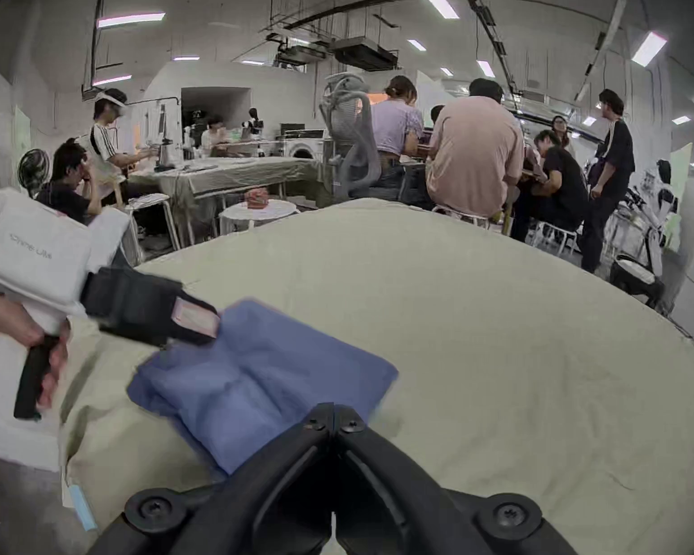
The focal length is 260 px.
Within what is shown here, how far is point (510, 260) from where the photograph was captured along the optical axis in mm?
671

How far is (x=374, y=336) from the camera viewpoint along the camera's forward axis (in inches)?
13.88

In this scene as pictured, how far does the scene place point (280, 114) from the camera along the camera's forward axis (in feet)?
18.34

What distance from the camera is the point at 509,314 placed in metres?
0.42

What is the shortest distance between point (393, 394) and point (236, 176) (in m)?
1.52

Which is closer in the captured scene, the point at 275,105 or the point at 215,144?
the point at 215,144

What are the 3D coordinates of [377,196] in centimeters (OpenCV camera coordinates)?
(19.2, -50.7, 154.5)

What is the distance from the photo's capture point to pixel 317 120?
633.9cm

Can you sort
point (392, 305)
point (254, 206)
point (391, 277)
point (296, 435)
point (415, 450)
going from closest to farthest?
1. point (296, 435)
2. point (415, 450)
3. point (392, 305)
4. point (391, 277)
5. point (254, 206)

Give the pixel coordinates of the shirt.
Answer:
[263,382]

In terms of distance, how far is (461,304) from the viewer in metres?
0.44

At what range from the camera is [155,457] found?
6.17 inches

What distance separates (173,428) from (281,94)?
23.948 ft

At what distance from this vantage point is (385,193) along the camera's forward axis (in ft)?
4.99

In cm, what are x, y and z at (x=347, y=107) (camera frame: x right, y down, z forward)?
(0.9, -94.9, 123.2)

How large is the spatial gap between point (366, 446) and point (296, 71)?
7824mm

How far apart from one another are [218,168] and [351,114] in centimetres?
84.0

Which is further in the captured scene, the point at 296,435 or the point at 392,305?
the point at 392,305
